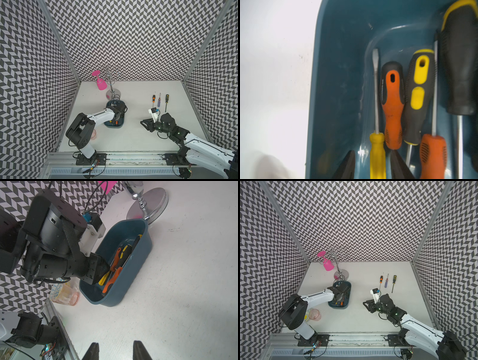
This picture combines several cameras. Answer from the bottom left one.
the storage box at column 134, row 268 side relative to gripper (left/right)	right
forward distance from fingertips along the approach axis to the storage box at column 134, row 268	7.8 inches
